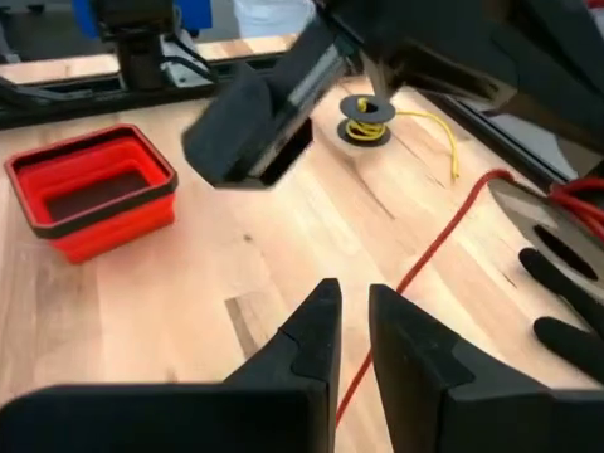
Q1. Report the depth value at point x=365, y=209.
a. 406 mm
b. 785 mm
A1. a

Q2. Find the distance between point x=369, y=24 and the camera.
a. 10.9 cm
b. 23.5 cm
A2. a

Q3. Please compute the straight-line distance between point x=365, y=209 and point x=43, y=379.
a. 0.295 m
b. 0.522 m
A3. a

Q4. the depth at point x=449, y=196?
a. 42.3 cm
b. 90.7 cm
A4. a

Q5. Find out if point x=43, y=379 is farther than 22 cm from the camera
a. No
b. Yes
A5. b

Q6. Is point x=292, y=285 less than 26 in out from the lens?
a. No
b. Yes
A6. b

